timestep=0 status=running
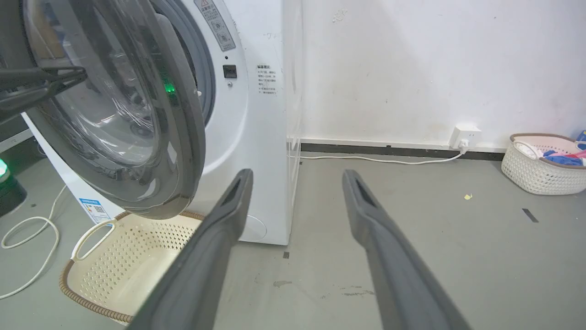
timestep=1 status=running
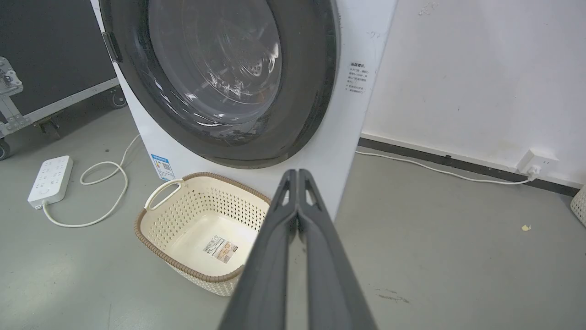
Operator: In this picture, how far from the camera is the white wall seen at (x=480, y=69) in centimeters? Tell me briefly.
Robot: 71.7 cm, roughly.
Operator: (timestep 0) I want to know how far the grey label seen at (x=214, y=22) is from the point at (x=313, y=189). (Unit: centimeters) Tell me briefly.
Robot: That's roughly 63.6 cm.
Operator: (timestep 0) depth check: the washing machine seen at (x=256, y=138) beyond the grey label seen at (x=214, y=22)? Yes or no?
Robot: Yes
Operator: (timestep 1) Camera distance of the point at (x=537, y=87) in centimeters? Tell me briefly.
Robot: Its depth is about 69.1 cm.
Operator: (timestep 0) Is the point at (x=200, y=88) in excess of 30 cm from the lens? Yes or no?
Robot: Yes
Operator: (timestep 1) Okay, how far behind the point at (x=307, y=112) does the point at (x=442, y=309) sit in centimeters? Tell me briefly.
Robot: Roughly 15.0 cm farther from the camera.
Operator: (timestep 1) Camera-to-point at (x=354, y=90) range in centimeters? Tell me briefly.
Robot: The camera is 37.2 cm from the point at (x=354, y=90).
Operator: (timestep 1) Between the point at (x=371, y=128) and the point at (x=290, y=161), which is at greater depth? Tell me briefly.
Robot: The point at (x=371, y=128), it's more distant.
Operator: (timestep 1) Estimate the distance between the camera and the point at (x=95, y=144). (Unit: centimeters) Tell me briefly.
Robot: The point at (x=95, y=144) sits about 96.9 cm away.
